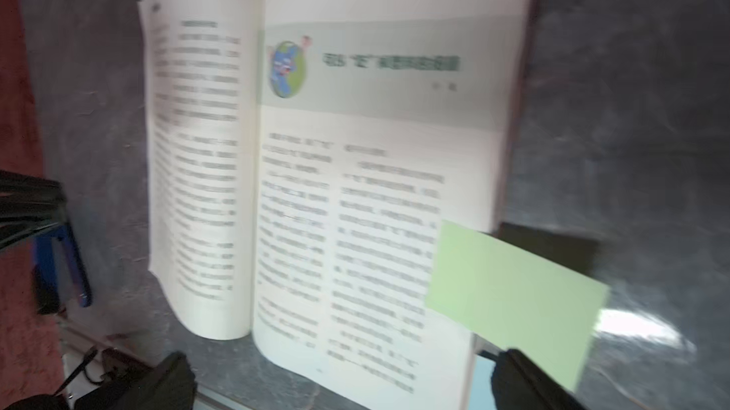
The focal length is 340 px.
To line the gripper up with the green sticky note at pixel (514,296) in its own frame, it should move 9.2 cm to the right and 4.2 cm down.
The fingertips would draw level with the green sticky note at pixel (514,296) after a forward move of 7.2 cm.
